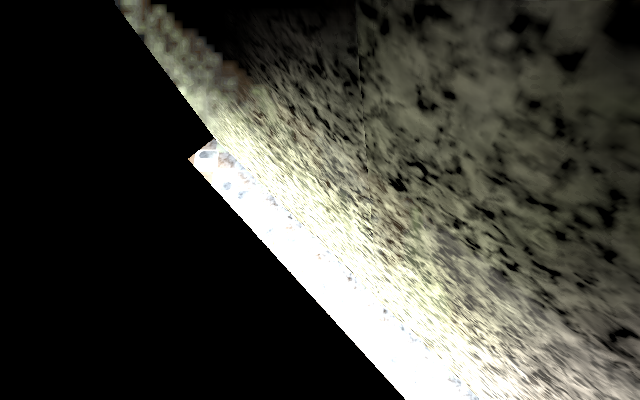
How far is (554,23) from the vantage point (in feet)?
0.722

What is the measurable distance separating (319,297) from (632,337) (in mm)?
1706

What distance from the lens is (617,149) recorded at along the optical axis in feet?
0.811

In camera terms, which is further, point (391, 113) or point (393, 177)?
point (393, 177)

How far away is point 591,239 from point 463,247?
0.242m

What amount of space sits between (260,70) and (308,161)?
30.1 centimetres

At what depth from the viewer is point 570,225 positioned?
1.111ft

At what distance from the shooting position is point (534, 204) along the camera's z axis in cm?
35.8

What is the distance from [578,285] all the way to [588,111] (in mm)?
254

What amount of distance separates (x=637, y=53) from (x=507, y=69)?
83mm

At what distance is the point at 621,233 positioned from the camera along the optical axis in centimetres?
29.8

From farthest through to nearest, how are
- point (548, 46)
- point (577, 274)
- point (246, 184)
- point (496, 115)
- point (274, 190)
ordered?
point (246, 184) > point (274, 190) > point (577, 274) > point (496, 115) > point (548, 46)

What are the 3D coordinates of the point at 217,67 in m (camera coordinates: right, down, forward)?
(-0.303, -0.392, 0.988)

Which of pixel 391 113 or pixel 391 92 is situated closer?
pixel 391 92

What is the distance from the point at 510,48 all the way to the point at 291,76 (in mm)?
425

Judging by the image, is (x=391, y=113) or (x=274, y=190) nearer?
(x=391, y=113)

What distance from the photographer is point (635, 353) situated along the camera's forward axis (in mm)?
407

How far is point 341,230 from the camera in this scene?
4.271 ft

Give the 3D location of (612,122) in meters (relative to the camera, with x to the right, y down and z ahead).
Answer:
(0.207, -0.055, 0.236)

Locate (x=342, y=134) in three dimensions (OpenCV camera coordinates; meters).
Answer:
(0.042, -0.122, 0.623)

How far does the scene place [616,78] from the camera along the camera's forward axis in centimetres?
21.5

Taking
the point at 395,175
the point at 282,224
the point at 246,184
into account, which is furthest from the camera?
the point at 246,184

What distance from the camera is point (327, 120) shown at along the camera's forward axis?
2.071 feet
